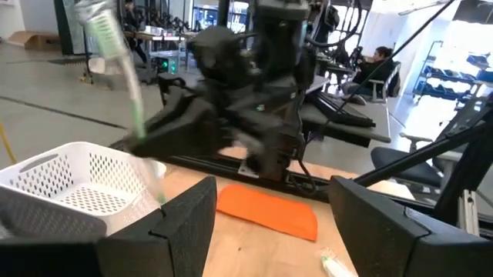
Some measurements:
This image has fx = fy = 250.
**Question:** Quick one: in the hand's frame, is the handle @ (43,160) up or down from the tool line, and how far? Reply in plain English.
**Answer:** The gripper's vertical error to the handle @ (43,160), expressed in its own frame, is 10.9 cm down.

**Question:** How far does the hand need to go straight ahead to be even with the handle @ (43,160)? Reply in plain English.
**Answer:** In the gripper's forward direction, the gap from the tips to the handle @ (43,160) measures 26.3 cm.

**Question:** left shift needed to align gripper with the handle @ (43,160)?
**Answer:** yes

